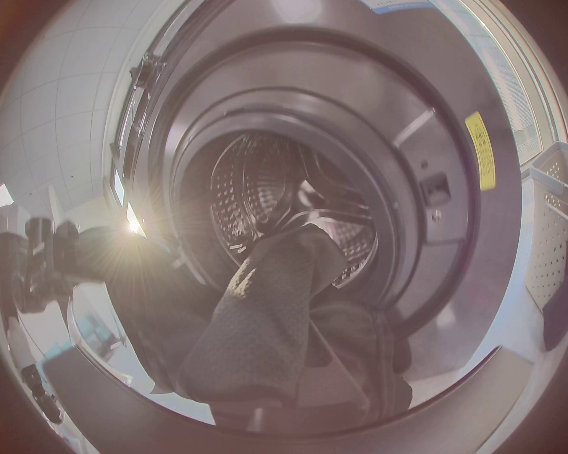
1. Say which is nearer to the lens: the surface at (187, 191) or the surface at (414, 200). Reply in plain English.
the surface at (414, 200)
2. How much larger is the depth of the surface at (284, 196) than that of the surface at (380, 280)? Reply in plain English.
Estimated 0.320 m.
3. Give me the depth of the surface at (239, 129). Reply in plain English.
The surface at (239, 129) sits about 0.120 m away.
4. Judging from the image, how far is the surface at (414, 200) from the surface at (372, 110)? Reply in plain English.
Around 0.073 m.
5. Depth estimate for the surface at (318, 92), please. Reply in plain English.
I'd estimate 0.091 m.
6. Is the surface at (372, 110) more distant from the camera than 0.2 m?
No
